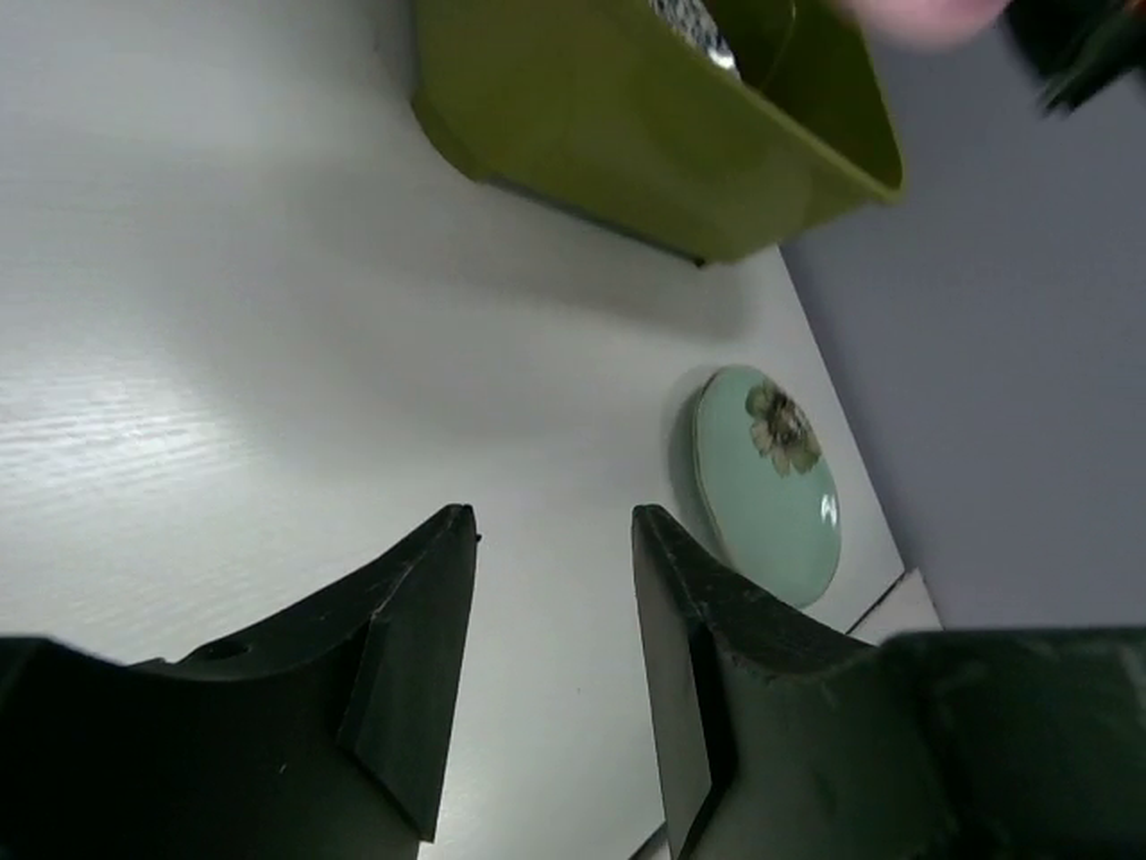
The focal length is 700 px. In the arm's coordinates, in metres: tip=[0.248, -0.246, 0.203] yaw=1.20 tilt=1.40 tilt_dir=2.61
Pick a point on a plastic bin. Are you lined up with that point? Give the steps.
Plastic bin: at (579, 103)
Spot straight below the gripper: (244, 637)
Error right in the image ≈ 0.091 m
Error up in the image ≈ 0.285 m
Image right, in the arm's axes = (cos(yaw), sin(yaw)) = (cos(1.20), sin(1.20)) = (0.362, 0.932)
Image up, in the arm's axes = (-sin(yaw), cos(yaw)) = (-0.932, 0.362)
Move = error right × image right + error up × image up = 0.091 × (0.362, 0.932) + 0.285 × (-0.932, 0.362) = (-0.233, 0.188) m
New position = tip + move = (0.248, -0.246) + (-0.233, 0.188) = (0.015, -0.058) m
Distance to move = √((-0.233)² + 0.188²) = 0.299 m
Lined up (within 0.02 m)? 0.299 ≥ 0.02, so no
